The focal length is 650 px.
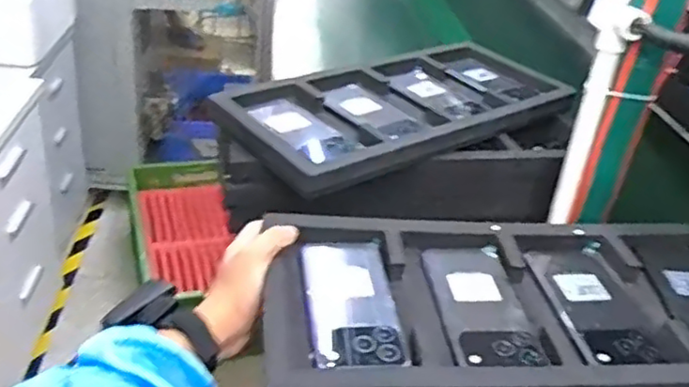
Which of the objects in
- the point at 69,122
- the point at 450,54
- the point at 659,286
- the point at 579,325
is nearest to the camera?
the point at 579,325

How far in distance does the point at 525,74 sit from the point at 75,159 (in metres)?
1.500

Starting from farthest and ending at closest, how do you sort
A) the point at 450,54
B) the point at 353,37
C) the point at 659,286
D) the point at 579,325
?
the point at 353,37 > the point at 450,54 > the point at 659,286 > the point at 579,325

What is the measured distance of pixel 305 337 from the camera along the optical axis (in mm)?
521

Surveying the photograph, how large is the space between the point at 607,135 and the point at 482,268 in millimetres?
217

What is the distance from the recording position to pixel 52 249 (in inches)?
63.94

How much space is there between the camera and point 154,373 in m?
0.458

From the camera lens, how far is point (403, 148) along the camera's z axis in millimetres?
736

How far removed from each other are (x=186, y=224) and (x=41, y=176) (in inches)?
22.00

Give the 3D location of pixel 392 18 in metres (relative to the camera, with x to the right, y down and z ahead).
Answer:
(0.170, -0.617, 2.292)

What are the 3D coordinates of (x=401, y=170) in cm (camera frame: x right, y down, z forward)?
(6.6, -2.7, 75.3)

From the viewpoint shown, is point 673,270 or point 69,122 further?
point 69,122

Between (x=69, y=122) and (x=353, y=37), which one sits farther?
(x=353, y=37)

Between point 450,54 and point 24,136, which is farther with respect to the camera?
point 24,136

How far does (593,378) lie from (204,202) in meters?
1.632

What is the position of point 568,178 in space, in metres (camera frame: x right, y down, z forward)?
(0.249, -0.016, 0.722)

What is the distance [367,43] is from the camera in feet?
7.782

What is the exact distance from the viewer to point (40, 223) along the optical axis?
1.539 m

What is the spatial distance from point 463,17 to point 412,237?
5.562 ft

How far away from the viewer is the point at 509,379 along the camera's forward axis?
48.7 cm

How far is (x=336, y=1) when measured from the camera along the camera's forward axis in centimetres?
256.5

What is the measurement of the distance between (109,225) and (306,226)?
1.569 metres

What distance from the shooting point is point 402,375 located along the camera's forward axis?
1.580 feet
